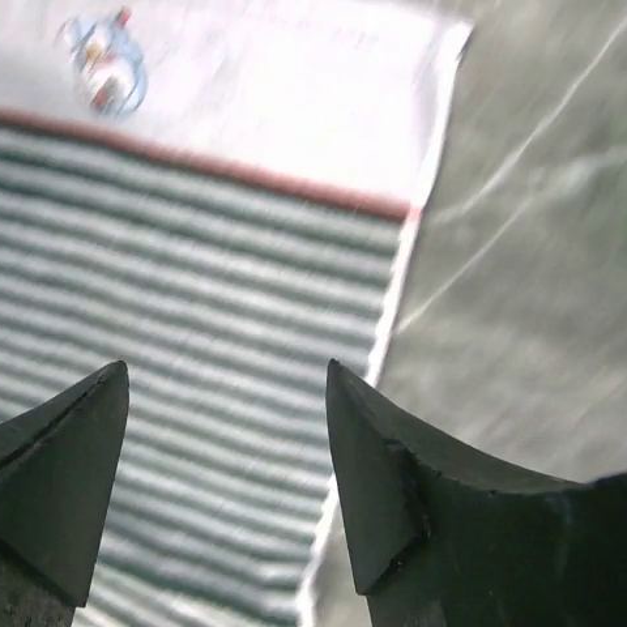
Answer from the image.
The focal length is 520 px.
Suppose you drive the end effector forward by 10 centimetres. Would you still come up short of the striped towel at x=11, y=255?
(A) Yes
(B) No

(A)

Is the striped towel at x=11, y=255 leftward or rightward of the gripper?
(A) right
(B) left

(B)

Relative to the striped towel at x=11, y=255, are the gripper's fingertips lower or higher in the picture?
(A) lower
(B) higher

(A)

